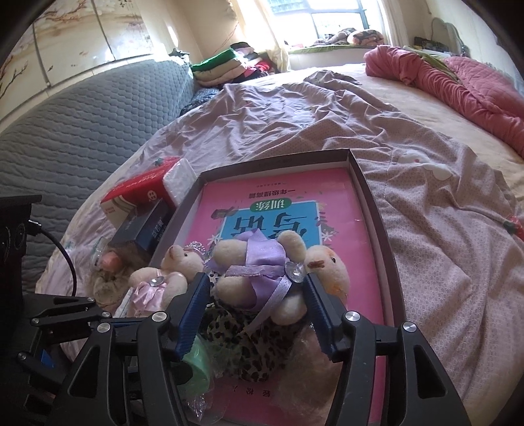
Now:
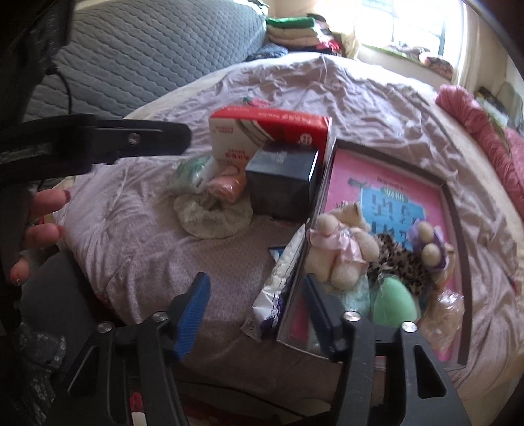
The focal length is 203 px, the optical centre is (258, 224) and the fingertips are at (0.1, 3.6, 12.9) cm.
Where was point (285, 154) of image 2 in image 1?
[133, 219]
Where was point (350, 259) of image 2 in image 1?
[142, 309]
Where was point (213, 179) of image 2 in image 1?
[102, 256]
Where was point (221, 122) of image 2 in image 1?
[106, 205]
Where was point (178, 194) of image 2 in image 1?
[93, 273]
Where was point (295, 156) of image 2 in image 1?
[138, 218]
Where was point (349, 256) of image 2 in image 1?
[141, 307]
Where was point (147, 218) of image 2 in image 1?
[82, 296]
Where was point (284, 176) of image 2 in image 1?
[123, 242]
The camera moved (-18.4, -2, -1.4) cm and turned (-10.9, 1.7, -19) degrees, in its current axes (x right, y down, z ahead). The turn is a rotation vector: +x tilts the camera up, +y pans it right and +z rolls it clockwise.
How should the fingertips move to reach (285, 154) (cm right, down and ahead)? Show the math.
Same point in image 1: (133, 219)
Lens distortion: too large to triangulate
Estimated depth: about 22.9 cm
Right of the camera: about 3.2 cm
Down from the camera: about -8.3 cm
From the fingertips = (right, down, depth) - fingertips = (3.2, -8.3, 22.9) - (0.1, 3.6, 12.9) = (3.1, -11.9, 10.0) cm
Between the fingers? no
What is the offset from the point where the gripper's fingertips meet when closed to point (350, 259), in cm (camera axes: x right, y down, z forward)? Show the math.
Same point in image 1: (142, 309)
Lens distortion: too large to triangulate
Estimated depth: about 15.1 cm
Right of the camera: about 7.5 cm
Down from the camera: about 2.8 cm
From the fingertips = (right, down, depth) - fingertips = (7.5, 2.8, 15.1) - (0.1, 3.6, 12.9) = (7.4, -0.8, 2.2) cm
Between the fingers? no
